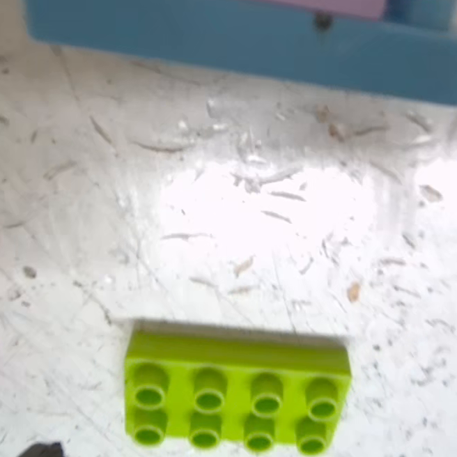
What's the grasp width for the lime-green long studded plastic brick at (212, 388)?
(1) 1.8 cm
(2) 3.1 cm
(2)
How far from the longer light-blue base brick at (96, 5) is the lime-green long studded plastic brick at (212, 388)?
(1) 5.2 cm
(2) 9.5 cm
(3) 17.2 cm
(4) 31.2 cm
(2)
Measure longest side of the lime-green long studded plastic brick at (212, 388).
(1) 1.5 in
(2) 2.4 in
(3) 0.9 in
(2)
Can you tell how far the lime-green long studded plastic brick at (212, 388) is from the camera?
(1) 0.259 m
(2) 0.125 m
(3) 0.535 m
(2)
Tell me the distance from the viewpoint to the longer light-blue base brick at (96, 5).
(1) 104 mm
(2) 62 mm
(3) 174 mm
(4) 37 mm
(2)
